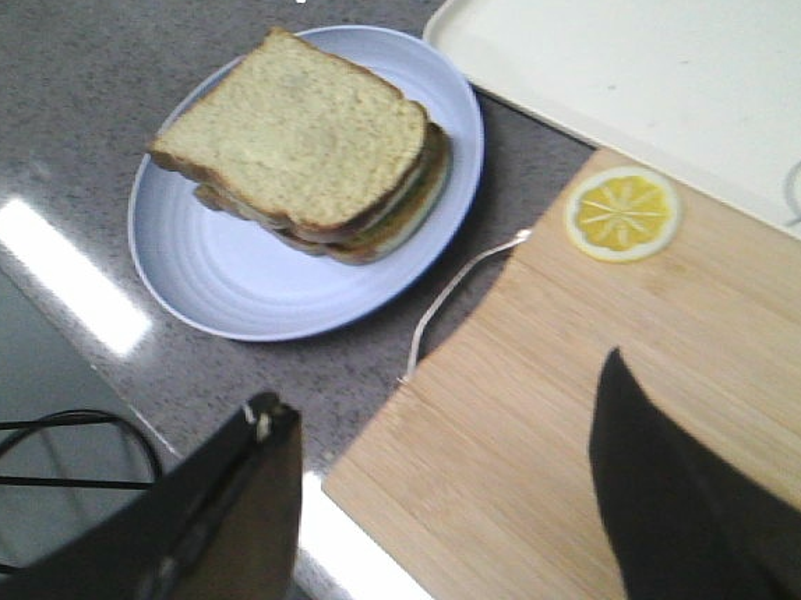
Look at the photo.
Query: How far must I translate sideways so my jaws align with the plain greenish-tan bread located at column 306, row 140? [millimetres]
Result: left by 73 millimetres
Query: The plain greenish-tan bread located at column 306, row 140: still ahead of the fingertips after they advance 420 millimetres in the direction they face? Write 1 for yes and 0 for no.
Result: 0
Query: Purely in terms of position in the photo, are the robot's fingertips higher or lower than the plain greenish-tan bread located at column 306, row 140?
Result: lower
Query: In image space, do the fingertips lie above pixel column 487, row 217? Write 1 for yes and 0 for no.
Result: 0
